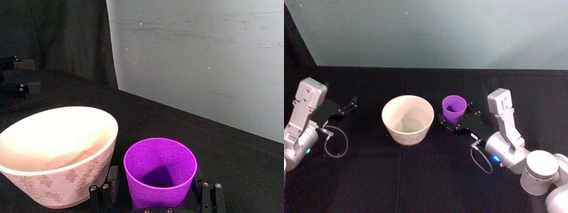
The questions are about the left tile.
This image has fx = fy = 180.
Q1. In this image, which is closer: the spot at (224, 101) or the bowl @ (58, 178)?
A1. bowl @ (58, 178)

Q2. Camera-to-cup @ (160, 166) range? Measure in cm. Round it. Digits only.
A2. 16

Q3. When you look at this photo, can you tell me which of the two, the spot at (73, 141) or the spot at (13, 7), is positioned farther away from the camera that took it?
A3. spot at (13, 7)

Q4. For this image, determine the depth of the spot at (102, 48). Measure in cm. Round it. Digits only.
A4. 81

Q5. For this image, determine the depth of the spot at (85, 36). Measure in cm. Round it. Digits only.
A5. 82

